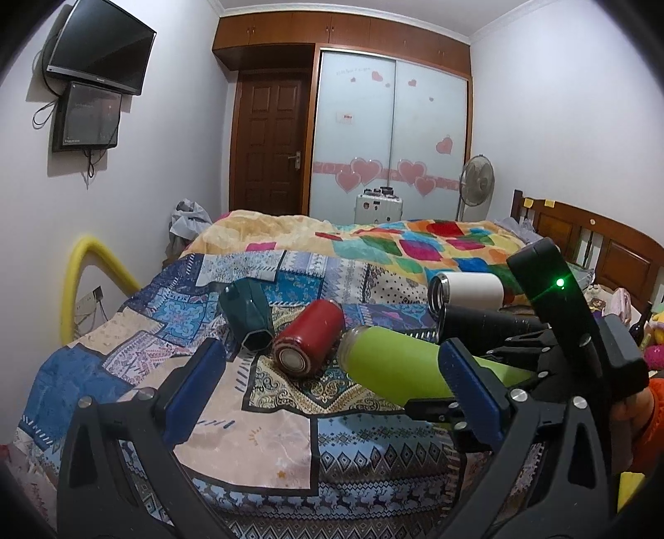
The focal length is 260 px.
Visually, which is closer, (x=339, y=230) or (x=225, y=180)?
(x=339, y=230)

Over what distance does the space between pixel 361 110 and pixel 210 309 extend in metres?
2.107

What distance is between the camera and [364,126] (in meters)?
2.010

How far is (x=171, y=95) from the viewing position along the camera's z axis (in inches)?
48.64

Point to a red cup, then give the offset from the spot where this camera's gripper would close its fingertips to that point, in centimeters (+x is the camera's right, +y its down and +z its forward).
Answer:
[309,338], offset (-2.5, 4.5, 14.5)

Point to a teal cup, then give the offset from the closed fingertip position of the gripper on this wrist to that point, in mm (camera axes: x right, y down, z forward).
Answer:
(245, 317), offset (-112, 31, 181)

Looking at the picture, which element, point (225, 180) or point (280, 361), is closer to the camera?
point (280, 361)

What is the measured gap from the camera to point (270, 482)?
0.471ft

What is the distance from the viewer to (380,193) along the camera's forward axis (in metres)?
1.991

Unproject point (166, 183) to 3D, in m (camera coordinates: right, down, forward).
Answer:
(-1.189, -0.603, 1.476)

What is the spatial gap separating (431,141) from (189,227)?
7.174 feet

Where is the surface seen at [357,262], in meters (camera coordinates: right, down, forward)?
(0.067, -0.013, 0.696)

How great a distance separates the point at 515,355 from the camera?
16.2 cm

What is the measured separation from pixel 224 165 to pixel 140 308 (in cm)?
256.5

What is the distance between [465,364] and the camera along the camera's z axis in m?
0.086

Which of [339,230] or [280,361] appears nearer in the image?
[280,361]

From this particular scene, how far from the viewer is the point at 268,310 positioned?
0.349 meters

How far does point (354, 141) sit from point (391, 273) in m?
1.761

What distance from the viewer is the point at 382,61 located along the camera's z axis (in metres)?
1.759
